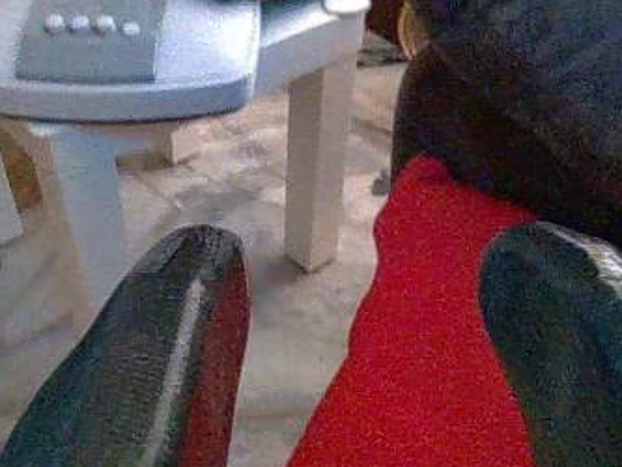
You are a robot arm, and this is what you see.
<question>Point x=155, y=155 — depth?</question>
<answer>109.4 centimetres</answer>
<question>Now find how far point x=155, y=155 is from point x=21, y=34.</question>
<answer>53.9 centimetres</answer>
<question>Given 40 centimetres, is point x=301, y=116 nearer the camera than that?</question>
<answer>no</answer>
